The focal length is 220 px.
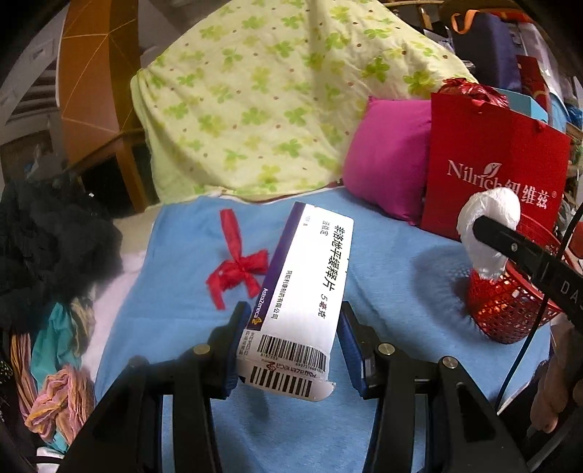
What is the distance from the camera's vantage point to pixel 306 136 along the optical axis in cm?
92.7

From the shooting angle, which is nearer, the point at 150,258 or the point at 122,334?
the point at 122,334

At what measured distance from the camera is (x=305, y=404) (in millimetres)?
230

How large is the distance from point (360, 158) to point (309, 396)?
653mm

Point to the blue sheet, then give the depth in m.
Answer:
(383, 247), 0.467 m

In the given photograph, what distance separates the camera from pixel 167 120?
2.634 feet

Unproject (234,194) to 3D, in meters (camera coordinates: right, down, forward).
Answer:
(-0.215, -0.197, 0.819)

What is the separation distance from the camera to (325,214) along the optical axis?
5.54 inches

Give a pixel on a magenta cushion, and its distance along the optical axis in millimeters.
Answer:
(386, 167), 523 millimeters

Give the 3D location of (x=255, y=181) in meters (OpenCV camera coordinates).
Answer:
(-0.144, -0.268, 0.878)

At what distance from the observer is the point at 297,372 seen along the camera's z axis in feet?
0.256

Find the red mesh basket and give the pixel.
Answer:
(510,312)

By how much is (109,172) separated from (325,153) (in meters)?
1.058

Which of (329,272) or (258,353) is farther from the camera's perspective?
(329,272)

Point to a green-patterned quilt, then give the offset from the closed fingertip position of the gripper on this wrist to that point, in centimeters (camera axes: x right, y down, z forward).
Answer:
(262,91), offset (-12.8, -75.8, 71.5)

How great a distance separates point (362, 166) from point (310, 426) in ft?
2.083

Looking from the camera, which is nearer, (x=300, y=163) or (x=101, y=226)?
(x=101, y=226)

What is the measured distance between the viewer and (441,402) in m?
0.043

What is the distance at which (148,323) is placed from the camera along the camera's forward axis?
0.368 m

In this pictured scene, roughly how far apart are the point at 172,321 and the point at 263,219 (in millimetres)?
408

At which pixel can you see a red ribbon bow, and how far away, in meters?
(240, 265), 0.430 meters

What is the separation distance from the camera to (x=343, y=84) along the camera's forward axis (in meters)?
0.668
